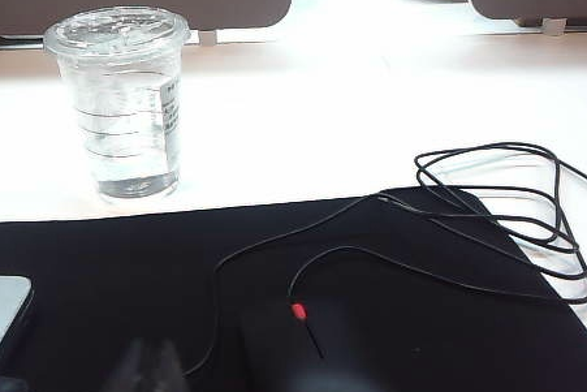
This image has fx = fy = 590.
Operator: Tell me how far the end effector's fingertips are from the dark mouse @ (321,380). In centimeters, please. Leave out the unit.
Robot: 17.3
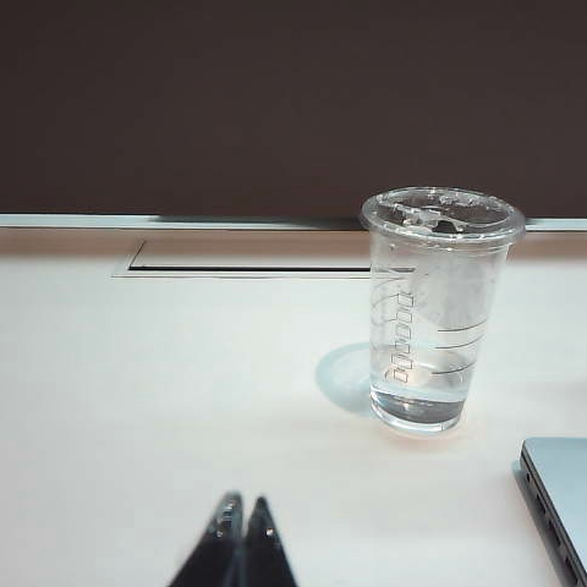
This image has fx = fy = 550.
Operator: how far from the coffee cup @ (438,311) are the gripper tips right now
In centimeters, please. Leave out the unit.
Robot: 25.4
